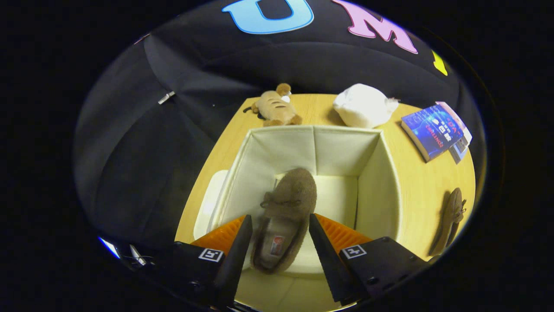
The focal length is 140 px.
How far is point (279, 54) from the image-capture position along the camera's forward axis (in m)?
0.408

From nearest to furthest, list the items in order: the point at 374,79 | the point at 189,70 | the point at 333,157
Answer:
the point at 333,157, the point at 374,79, the point at 189,70

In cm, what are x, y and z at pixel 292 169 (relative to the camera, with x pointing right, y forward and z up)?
(2.2, 27.0, -1.8)

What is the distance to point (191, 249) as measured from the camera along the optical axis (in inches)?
2.43

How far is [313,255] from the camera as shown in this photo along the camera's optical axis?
0.652ft

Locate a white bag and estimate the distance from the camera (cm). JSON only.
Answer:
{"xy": [363, 105], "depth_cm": 27.6}

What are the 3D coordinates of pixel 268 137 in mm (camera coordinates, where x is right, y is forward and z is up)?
(-19, 208, 41)

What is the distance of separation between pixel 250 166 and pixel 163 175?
2.194 feet

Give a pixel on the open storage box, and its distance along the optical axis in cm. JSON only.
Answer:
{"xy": [381, 182], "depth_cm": 14.8}

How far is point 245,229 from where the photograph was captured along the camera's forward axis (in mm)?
119

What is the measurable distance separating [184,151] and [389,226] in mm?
867

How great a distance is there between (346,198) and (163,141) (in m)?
0.822

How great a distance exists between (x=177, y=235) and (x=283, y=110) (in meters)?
0.539

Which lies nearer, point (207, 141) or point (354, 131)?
point (354, 131)

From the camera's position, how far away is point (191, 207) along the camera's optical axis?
322mm

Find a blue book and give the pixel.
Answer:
(433,130)

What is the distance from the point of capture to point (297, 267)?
0.616ft

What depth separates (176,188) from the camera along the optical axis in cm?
60.8

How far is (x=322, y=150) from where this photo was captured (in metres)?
0.214

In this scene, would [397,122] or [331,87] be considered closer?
[397,122]

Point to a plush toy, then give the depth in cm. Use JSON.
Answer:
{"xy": [275, 108], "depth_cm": 40.8}
